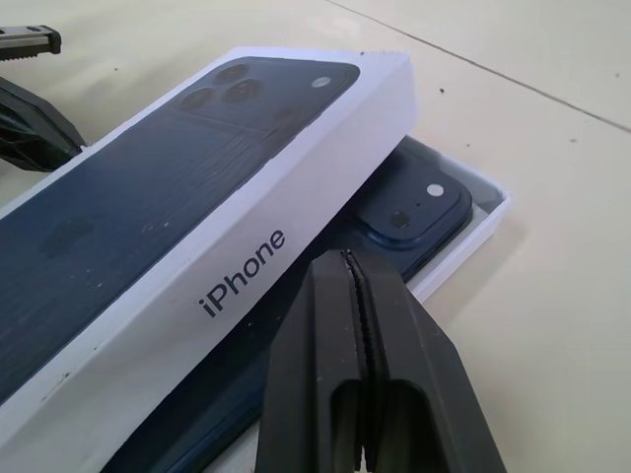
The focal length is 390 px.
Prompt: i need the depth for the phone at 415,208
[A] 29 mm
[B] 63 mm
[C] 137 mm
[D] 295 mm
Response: C

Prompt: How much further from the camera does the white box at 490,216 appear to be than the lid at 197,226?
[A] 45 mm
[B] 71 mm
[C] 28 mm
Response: A

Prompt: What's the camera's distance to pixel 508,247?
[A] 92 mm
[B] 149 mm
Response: B

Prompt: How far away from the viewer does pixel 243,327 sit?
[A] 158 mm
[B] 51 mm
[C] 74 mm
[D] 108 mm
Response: D

